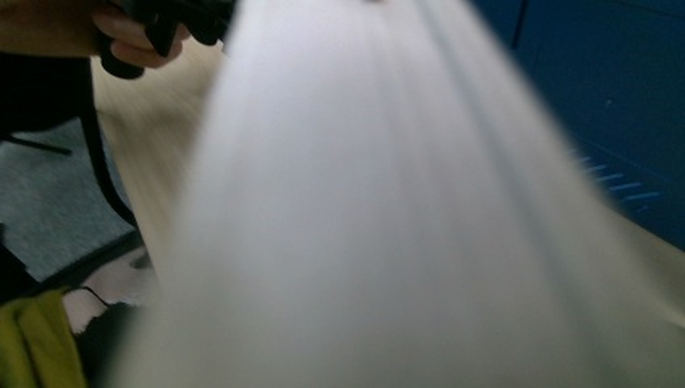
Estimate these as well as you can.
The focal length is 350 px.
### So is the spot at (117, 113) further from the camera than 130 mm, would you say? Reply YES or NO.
YES

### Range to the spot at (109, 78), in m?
0.298 m

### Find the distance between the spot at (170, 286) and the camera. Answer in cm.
15.8 cm

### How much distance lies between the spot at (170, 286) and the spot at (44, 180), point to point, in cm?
158.9 cm

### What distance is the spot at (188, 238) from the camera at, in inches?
6.9 in

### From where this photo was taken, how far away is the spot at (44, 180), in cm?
133.6 cm

